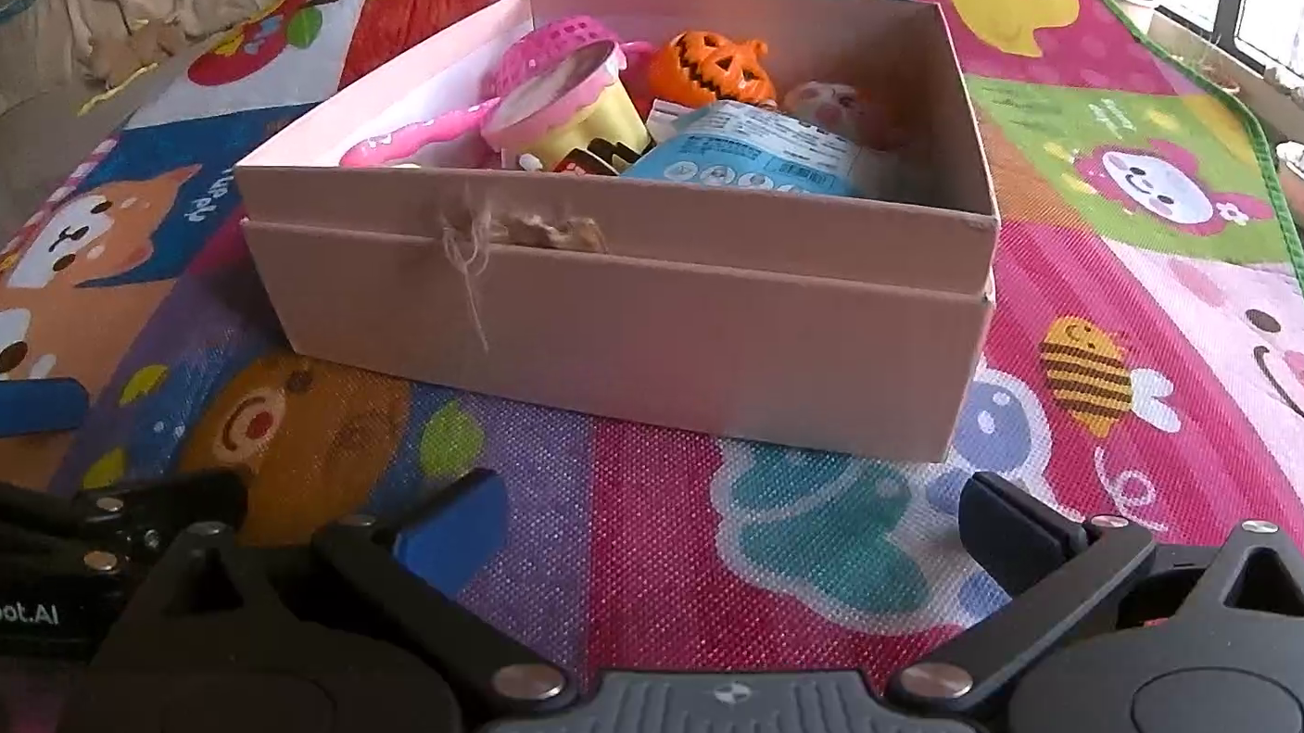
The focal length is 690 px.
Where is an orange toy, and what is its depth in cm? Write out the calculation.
Position in the image: (694, 70)
Edge pixels: (647, 68), (764, 69)
Size in the image = sqrt((764 - 647)**2 + (69 - 68)**2) = 117 px
Physical size ~ 4.9 cm
Depth = focal length * physical size / size in the image = 690 * 4.9 / 117 = 28.9 cm
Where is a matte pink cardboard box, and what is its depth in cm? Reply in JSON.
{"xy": [813, 321], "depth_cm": 14.0}
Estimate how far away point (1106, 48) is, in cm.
44.5
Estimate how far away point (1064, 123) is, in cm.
36.9
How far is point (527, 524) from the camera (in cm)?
14.9
